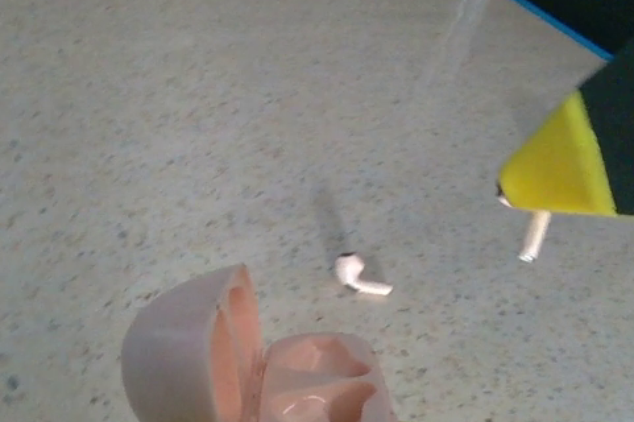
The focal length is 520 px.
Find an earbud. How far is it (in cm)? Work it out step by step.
Location: (349, 264)
Edge pixels: (337, 258), (377, 294)
Size in pixels = √((377 − 337)² + (294 − 258)²) = 54 px
Real size ≈ 2.8 cm
Distance = focal length × real size ÷ size in pixels = 520 × 2.8 ÷ 54 = 27.0 cm
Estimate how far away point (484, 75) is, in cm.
49.9
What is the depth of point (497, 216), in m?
0.343
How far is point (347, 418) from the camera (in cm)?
7.8
